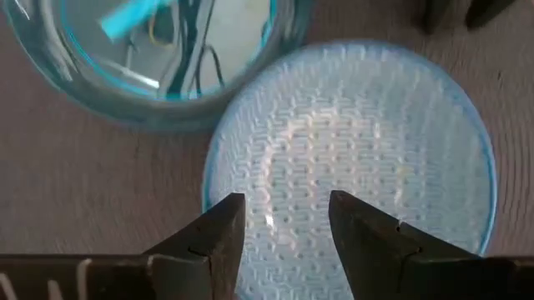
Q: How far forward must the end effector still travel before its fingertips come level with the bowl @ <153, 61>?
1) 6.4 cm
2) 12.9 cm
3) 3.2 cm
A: 1
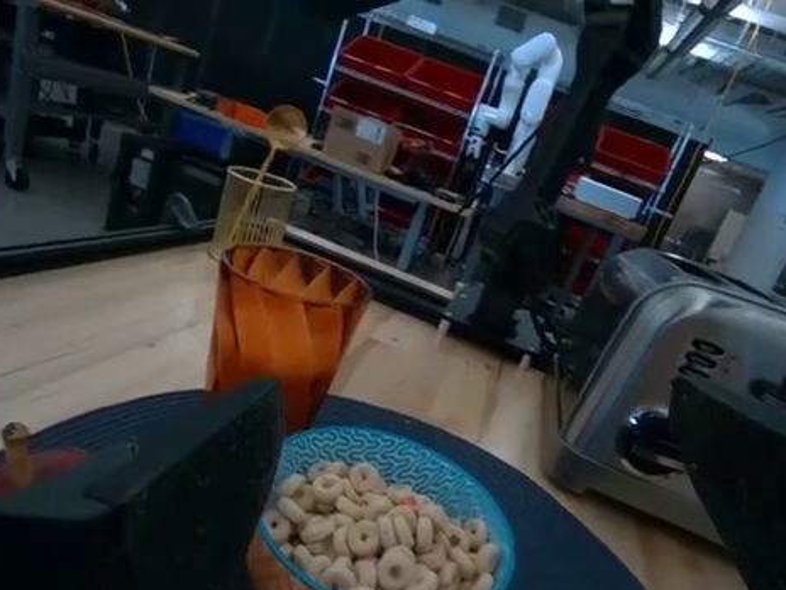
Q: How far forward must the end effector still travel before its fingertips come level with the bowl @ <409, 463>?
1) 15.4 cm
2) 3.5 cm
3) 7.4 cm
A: 1
